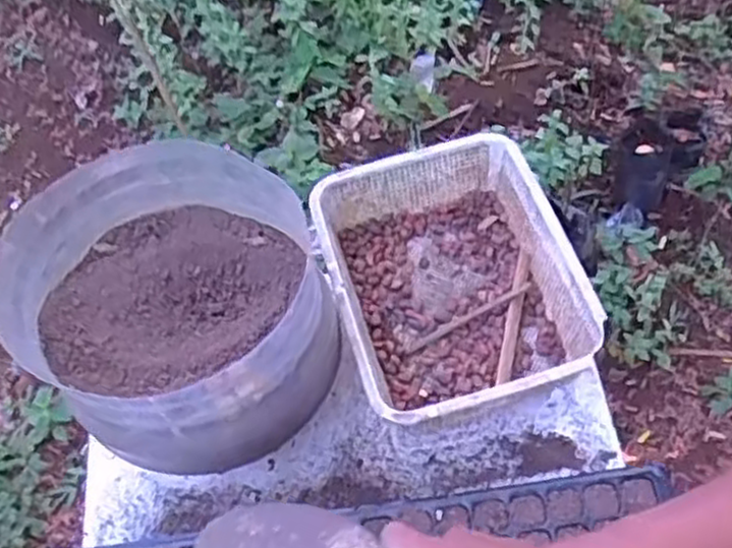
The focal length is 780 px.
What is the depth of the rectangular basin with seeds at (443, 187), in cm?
76.1
